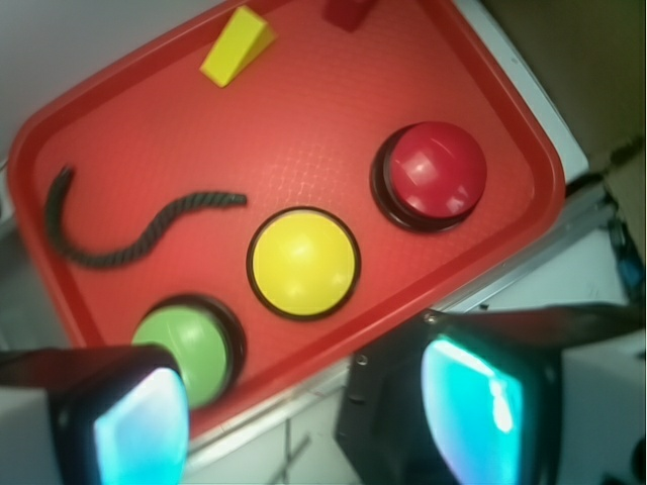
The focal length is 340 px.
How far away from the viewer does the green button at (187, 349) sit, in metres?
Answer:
0.223
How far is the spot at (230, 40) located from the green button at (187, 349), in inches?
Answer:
9.5
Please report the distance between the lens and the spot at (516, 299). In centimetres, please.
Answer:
26.8
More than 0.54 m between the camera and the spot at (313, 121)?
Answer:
No.
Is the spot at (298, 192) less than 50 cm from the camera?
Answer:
Yes.
